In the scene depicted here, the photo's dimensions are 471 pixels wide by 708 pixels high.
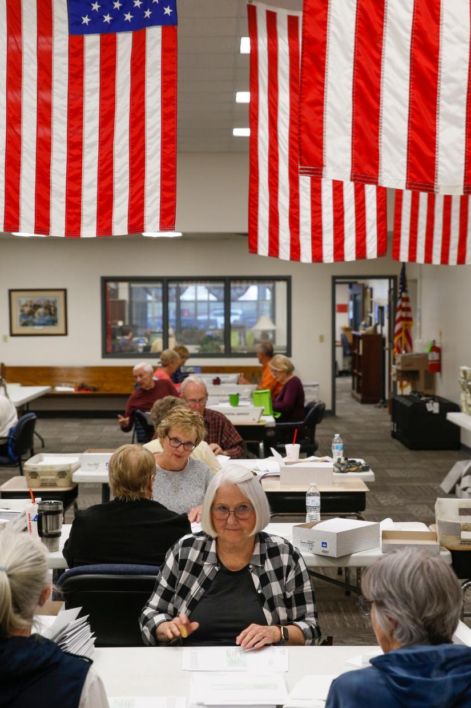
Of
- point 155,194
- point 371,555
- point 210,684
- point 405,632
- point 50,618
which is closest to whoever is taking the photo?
point 405,632

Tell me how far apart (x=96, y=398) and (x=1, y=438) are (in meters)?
6.32

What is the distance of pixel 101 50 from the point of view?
420 centimetres

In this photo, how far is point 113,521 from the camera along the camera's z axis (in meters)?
3.32

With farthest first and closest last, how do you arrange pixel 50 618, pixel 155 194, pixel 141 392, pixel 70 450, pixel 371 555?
pixel 70 450 > pixel 141 392 > pixel 155 194 > pixel 371 555 > pixel 50 618

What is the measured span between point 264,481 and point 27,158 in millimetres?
2480

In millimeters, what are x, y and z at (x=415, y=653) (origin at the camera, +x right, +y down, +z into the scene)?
(372, 620, 1628)

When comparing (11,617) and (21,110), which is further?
(21,110)

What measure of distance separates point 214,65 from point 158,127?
3723mm

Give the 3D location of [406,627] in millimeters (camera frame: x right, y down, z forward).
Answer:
(375, 598, 1725)

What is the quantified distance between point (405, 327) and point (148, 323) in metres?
4.74

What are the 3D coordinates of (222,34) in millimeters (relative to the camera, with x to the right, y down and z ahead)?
(-107, -2726, 6761)

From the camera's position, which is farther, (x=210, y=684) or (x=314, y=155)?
(x=314, y=155)

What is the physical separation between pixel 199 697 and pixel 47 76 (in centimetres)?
332

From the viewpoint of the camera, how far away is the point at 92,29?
4188 millimetres

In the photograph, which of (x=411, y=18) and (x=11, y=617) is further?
(x=411, y=18)

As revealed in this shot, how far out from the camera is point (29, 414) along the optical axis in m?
8.20

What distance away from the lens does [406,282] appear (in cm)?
1433

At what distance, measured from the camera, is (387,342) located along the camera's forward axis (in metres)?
17.0

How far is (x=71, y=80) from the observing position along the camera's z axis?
4.27m

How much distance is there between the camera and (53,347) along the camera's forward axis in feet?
48.2

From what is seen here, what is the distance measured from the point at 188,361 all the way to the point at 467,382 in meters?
7.19

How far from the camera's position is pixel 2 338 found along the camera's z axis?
48.2ft
